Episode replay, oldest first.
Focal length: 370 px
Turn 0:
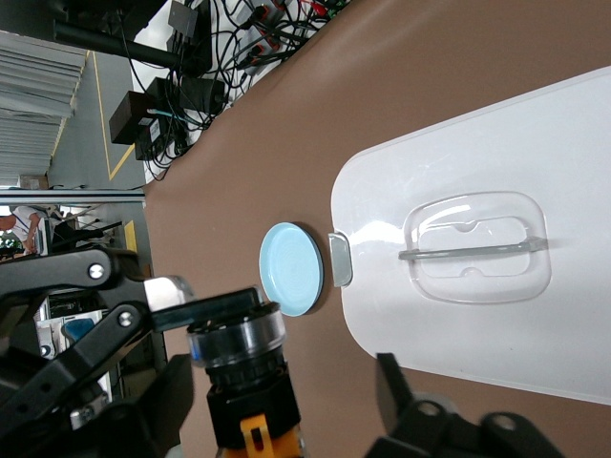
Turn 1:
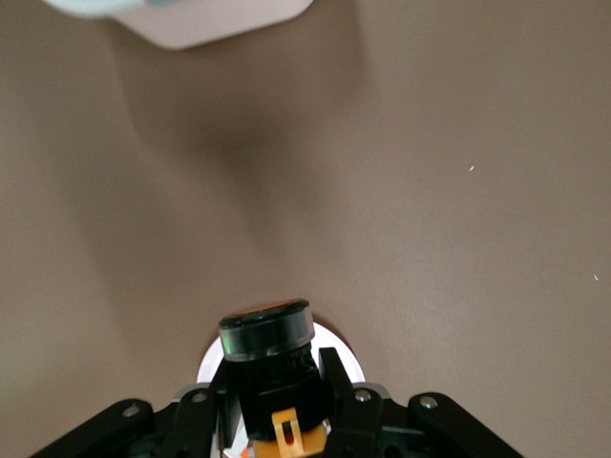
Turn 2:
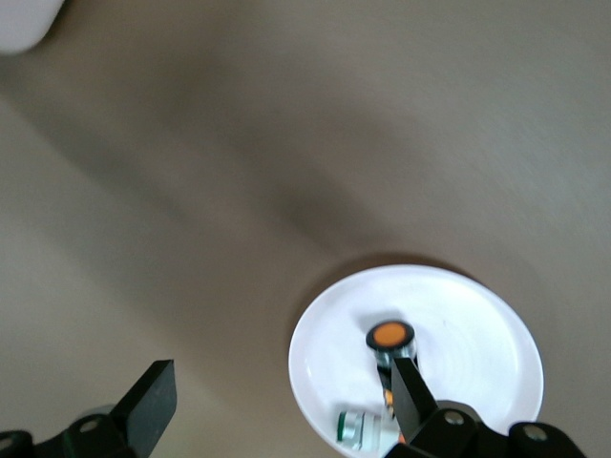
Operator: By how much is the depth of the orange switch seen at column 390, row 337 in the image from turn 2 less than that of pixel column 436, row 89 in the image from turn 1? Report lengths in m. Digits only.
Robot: 0.107
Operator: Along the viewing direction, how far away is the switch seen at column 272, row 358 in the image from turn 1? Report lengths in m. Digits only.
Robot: 0.123
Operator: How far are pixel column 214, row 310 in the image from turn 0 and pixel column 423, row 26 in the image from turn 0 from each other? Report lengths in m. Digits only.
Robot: 0.524
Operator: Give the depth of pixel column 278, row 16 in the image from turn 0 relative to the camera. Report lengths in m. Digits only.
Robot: 0.718
